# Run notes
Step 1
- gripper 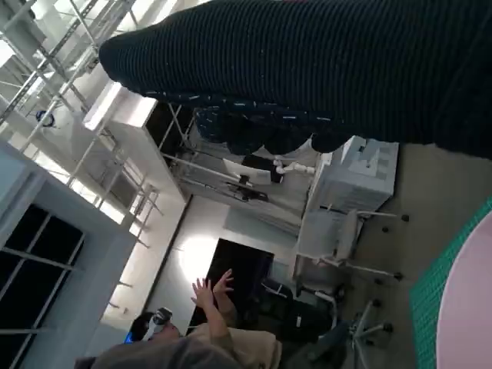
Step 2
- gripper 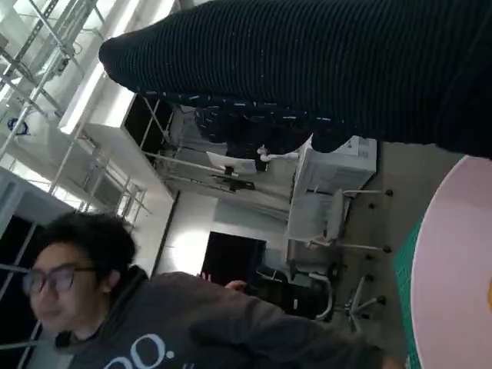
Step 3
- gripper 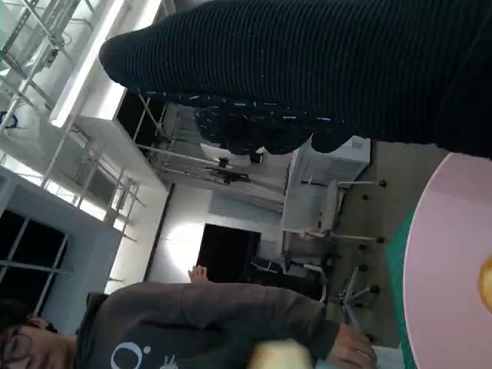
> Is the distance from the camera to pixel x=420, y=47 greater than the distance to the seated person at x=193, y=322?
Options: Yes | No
No
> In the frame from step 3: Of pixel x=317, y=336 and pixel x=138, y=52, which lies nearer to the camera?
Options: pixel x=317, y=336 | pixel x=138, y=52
pixel x=138, y=52
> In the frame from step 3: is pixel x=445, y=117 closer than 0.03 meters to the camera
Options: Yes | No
No
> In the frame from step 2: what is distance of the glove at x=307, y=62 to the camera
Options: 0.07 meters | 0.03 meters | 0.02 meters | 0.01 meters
0.07 meters
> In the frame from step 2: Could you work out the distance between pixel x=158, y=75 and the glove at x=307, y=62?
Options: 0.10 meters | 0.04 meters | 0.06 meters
0.04 meters
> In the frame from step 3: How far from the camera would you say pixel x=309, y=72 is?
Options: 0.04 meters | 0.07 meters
0.07 meters
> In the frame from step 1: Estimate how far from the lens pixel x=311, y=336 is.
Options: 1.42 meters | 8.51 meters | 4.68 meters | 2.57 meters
2.57 meters
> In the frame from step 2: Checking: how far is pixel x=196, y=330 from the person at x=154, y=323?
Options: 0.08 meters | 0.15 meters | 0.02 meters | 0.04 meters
0.08 meters
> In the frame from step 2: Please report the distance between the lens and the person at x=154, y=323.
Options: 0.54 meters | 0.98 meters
0.54 meters
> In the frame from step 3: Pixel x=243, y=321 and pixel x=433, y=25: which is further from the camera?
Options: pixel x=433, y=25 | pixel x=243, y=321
pixel x=243, y=321
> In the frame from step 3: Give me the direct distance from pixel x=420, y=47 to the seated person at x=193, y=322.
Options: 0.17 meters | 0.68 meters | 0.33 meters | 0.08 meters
0.68 meters
